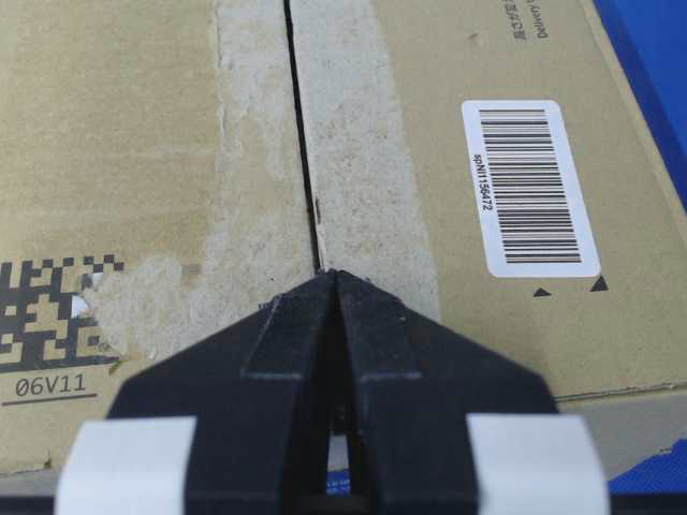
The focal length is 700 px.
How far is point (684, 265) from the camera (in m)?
0.181
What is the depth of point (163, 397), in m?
0.091
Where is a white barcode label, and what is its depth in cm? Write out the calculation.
Position in the image: (531, 186)
Endpoints: (475, 198), (579, 181)
Span in the image = √((579 − 475)² + (198 − 181)²) = 105 px
True span ≈ 3.0 cm
Depth = focal length × true span ÷ span in the image = 700 × 3.0 ÷ 105 = 20.0 cm
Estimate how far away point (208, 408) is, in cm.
8.8
